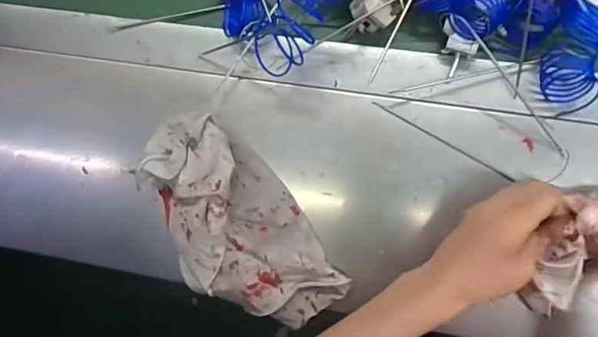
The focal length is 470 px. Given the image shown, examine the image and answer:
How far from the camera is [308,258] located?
0.449 meters

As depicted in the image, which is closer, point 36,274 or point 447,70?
point 447,70

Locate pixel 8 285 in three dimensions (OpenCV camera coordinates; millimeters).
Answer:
(-869, 349, 1387)

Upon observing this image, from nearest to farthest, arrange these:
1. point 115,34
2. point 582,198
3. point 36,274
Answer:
point 582,198, point 115,34, point 36,274

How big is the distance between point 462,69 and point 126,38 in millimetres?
342

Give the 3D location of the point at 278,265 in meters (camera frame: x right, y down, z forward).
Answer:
(-0.019, 0.094, 0.452)

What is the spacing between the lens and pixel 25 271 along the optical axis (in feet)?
4.710

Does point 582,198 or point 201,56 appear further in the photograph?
point 201,56

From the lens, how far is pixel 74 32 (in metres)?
0.501

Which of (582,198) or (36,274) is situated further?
(36,274)

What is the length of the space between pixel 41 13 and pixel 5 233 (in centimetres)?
25.0

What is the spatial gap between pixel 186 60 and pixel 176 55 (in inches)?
0.47

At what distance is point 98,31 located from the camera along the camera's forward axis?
0.495m

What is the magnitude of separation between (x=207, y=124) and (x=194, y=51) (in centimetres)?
8.7

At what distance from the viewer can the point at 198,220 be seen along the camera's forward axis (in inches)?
17.32

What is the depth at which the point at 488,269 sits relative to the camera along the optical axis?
1.211ft

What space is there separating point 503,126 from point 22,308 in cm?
159.8

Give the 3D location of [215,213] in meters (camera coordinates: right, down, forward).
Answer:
(-0.079, 0.043, 0.442)

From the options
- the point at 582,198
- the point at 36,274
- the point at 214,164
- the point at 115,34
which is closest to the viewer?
the point at 582,198

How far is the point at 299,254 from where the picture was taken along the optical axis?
44.9 cm

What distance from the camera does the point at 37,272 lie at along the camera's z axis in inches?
57.90

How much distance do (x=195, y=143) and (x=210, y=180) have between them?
47 millimetres

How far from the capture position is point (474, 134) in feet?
1.492
